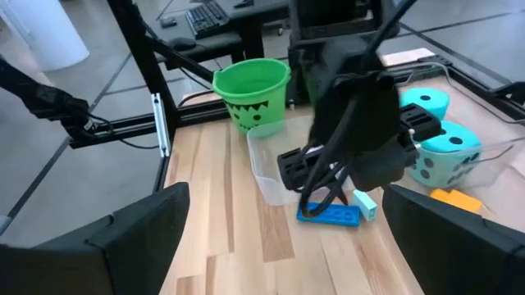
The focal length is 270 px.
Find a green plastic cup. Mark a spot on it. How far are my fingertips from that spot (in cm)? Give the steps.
Where the fingertips would meet: at (287, 193), depth: about 10.9 cm
Green plastic cup: at (250, 82), depth: about 64.8 cm
Forward = object depth - fingertip depth = 64.8 - 10.9 = 53.9 cm
Right of the fingertips: about -3.8 cm
Down from the fingertips: about -17.9 cm
Straight-line distance = sqrt(forward^2 + right^2 + down^2) = sqrt(53.9^2 + (-3.8)^2 + (-17.9)^2) = 56.9 cm
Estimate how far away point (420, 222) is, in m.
0.085
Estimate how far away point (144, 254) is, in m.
0.075
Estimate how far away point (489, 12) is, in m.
3.202
